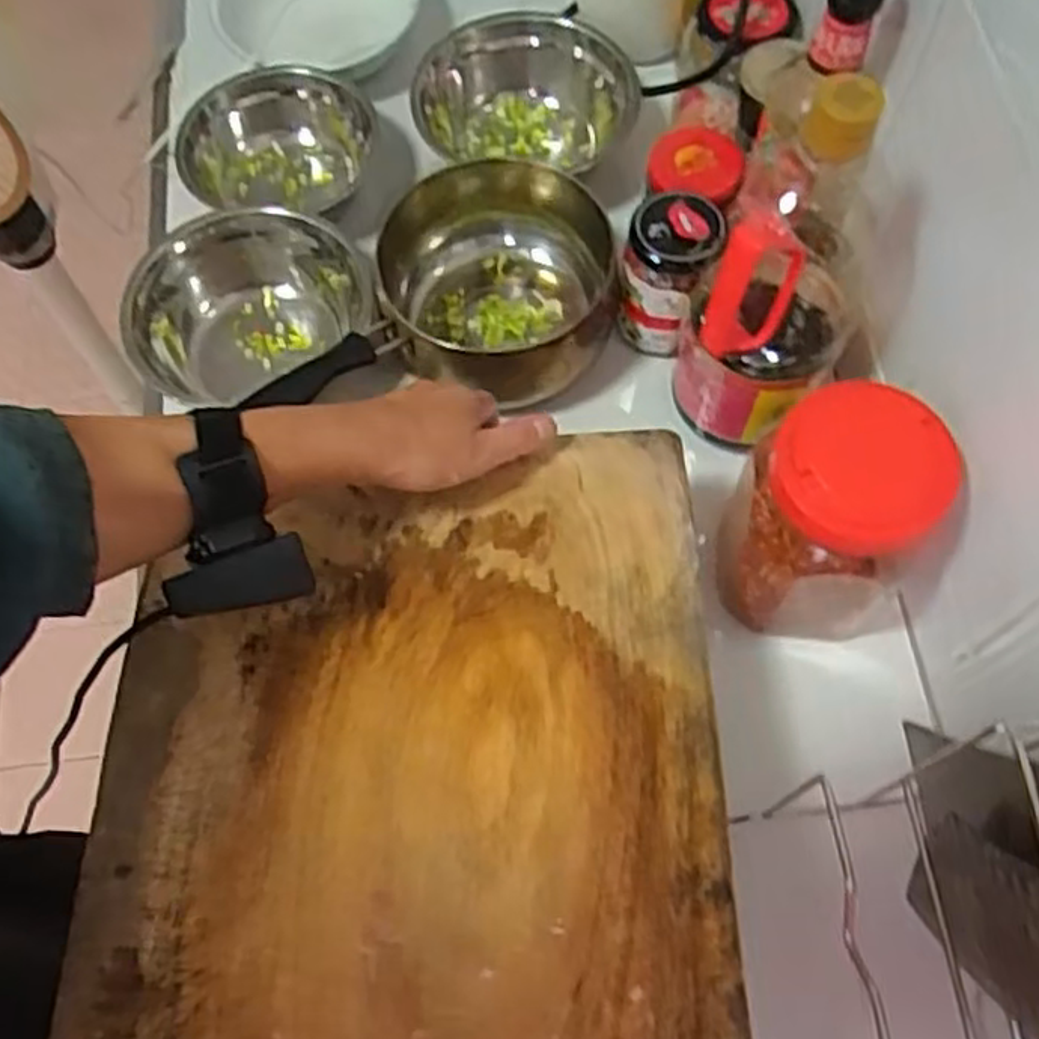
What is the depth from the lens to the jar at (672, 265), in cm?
66.0
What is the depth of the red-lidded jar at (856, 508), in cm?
57.1
